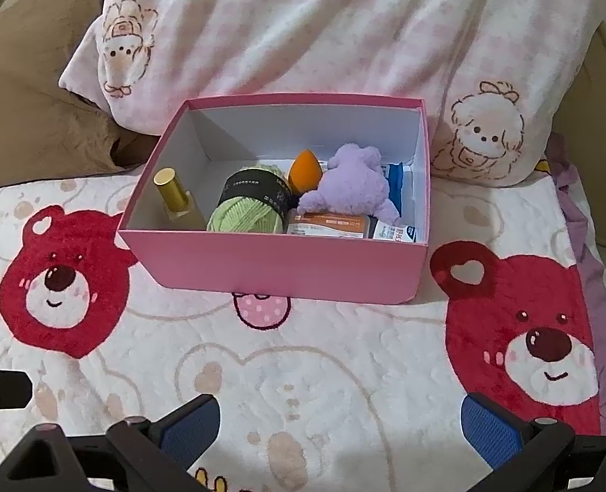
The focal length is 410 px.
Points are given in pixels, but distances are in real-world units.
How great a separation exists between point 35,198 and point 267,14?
0.459 metres

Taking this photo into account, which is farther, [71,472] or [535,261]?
[535,261]

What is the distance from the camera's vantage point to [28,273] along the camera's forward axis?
1.621ft

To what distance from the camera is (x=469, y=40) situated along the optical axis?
0.418 metres

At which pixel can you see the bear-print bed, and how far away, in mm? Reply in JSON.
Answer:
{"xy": [345, 366], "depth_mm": 377}

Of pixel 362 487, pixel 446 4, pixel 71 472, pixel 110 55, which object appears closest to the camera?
pixel 71 472

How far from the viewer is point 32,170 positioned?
593mm

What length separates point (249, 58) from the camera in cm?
48.3

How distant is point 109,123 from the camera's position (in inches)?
21.59

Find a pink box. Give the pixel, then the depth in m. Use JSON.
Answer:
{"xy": [284, 267], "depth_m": 0.387}

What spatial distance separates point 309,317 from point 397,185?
7.68 inches

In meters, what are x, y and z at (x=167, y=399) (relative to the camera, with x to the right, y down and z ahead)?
(-0.137, 0.147, 0.372)

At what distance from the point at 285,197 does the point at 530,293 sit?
0.288 m

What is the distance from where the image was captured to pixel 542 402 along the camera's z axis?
325mm

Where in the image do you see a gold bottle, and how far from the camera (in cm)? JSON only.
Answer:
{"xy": [172, 195], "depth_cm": 41.8}

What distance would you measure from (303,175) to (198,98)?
19.3 cm

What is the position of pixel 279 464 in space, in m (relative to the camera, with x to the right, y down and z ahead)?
(-0.023, 0.189, 0.324)

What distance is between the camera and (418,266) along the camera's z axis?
1.153 feet

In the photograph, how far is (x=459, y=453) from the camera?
312mm

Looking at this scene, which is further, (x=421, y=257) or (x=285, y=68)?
(x=285, y=68)
